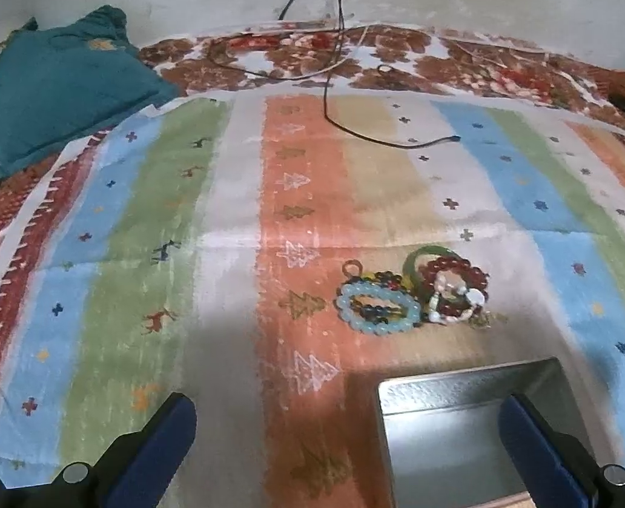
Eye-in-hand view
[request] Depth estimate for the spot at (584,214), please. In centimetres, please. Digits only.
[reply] 43.9
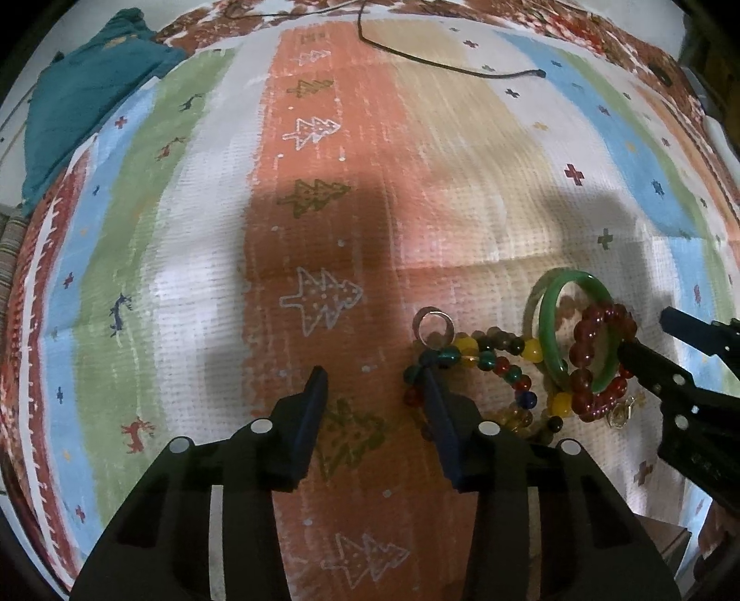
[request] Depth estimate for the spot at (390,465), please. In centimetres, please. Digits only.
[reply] 11.5
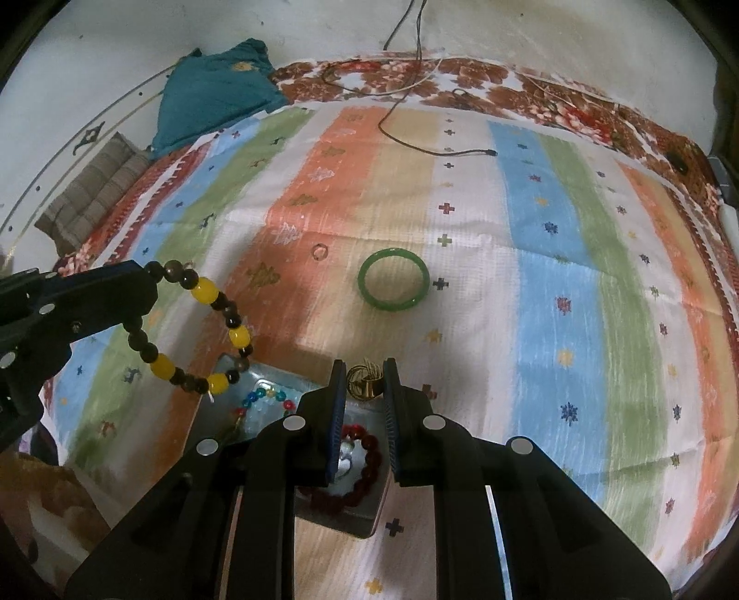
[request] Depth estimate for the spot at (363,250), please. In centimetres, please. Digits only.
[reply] 31.3
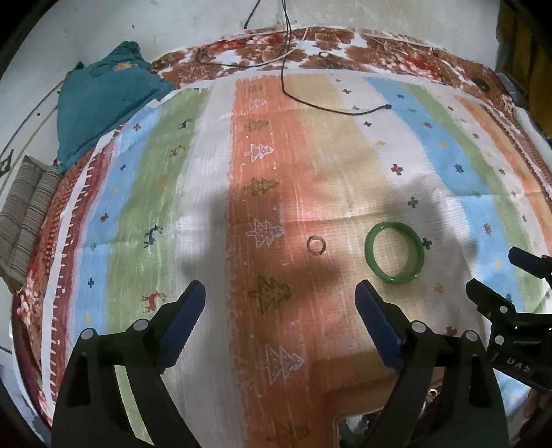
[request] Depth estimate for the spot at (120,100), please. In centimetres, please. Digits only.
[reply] 38.1
